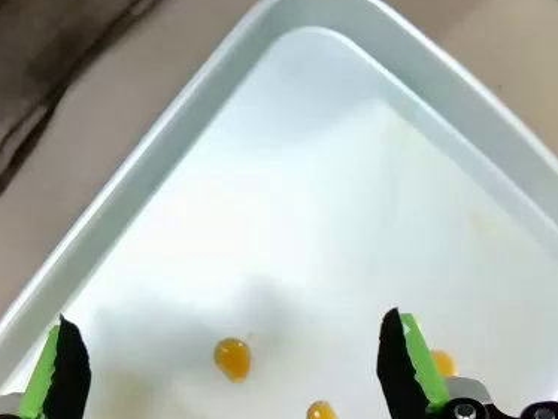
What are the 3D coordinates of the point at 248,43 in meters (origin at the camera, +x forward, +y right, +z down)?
(0.244, -0.013, -0.076)

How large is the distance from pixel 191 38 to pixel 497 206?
0.623 ft

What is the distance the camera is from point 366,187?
0.895 ft

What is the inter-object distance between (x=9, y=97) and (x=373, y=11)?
18.0cm

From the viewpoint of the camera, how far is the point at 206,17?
0.858ft

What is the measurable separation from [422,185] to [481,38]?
104 millimetres

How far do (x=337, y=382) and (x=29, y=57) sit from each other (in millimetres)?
211

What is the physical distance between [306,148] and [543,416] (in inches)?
7.55

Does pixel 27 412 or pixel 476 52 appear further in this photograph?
pixel 476 52

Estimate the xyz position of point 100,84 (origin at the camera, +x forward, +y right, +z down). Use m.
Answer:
(0.245, -0.084, -0.059)

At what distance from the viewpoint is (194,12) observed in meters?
0.260

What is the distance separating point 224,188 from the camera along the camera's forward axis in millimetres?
253

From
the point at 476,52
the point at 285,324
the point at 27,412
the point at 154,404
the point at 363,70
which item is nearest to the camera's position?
the point at 27,412

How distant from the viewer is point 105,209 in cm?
21.6

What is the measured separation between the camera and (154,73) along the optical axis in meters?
0.252

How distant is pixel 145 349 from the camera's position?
9.29 inches

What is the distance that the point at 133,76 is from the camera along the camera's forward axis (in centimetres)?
24.9

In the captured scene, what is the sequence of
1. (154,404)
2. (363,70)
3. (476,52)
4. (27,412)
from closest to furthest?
(27,412) → (154,404) → (363,70) → (476,52)

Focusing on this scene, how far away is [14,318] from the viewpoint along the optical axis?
0.199 metres

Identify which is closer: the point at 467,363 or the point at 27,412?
the point at 27,412

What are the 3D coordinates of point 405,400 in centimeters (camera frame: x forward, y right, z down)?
(11.3, 2.8, 4.2)

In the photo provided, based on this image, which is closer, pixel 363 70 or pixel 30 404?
pixel 30 404
